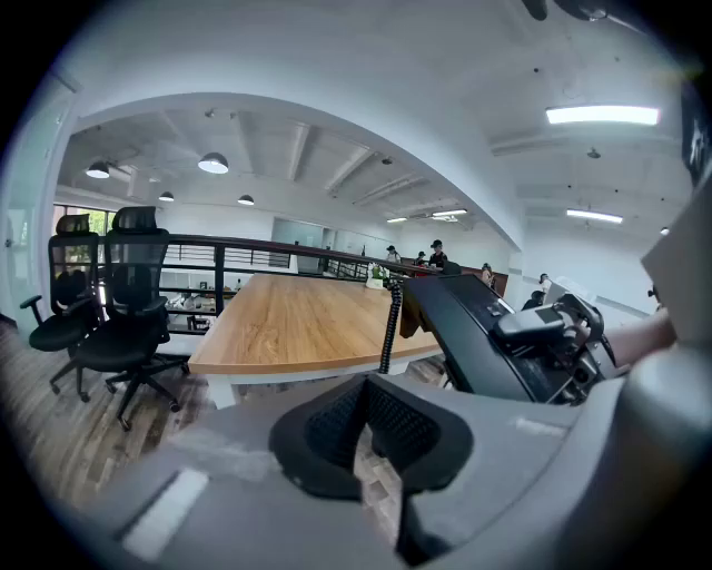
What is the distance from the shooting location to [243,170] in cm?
399.8

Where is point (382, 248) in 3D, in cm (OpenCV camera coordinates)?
(101.9, -160.2, 678.5)

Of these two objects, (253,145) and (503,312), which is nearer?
(503,312)

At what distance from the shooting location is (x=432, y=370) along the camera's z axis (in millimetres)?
1509

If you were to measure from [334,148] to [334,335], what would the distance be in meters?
4.45

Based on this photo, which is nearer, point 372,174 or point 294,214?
point 372,174

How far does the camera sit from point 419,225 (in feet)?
19.53

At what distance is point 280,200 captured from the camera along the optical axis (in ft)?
16.66

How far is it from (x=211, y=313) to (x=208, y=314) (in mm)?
38

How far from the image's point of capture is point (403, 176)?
3.85 m

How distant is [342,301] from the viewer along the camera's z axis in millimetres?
793

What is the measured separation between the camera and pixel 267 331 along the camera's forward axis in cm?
40.1

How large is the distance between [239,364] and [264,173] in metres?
6.21

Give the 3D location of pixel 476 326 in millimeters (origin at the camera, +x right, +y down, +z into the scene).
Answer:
(133, 44, 162)

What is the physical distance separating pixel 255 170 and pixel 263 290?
568.4cm

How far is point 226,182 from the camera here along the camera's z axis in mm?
4101

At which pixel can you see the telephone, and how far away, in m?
[473, 335], 0.155 m

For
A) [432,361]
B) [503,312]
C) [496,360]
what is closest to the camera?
[496,360]
